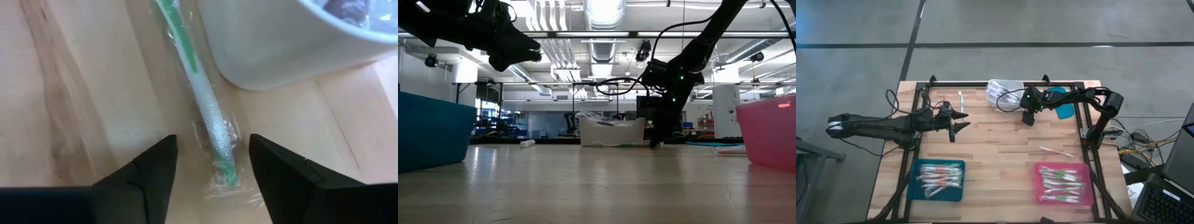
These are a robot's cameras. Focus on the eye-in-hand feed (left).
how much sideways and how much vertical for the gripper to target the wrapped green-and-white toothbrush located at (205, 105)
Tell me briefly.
Shift it 0.7 centimeters left and 2.2 centimeters up.
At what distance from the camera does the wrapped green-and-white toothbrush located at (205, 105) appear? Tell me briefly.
Looks like 10.2 centimeters.
